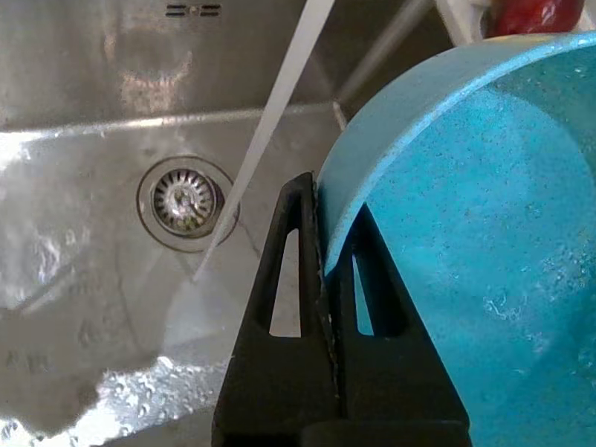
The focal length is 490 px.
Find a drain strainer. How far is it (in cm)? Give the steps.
Location: (184, 183)
Opposite edges: (162, 242), (196, 157)
Size in the image = √((196 − 162)² + (242 − 157)²) = 92 px
Physical size ≈ 10.9 cm
Depth = focal length × physical size ÷ size in the image = 490 × 10.9 ÷ 92 = 58.1 cm
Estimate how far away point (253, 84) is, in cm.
54.5
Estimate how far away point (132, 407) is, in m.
0.464
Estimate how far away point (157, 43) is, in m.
0.440
